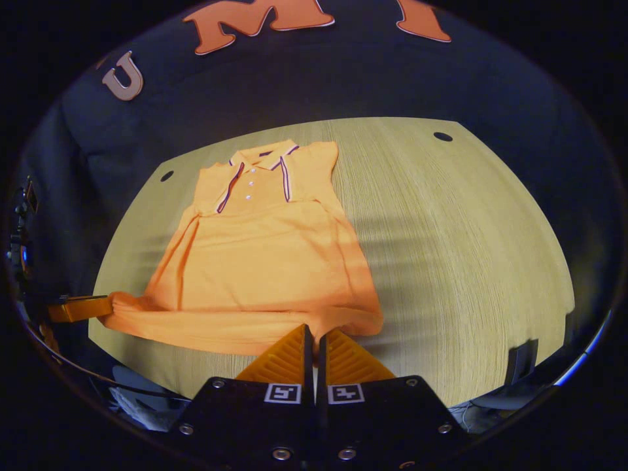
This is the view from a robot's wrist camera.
farther one between the point at <186, 298> and the point at <345, 116>:
The point at <345, 116>.
the point at <367, 187> z-depth:
33.6 cm.
sensor-to-point at <344, 163> distance:
38.8 cm.
the point at <432, 159> z-depth:
36.2 cm.
the point at <432, 159> ↔ the point at <344, 163> distance:
18.8 cm.
the point at <293, 235> depth value:
29.5 cm.
the point at <186, 298> → the point at <345, 116> length:
63.7 cm.
estimated depth of the point at <175, 198>:
43.0 cm.
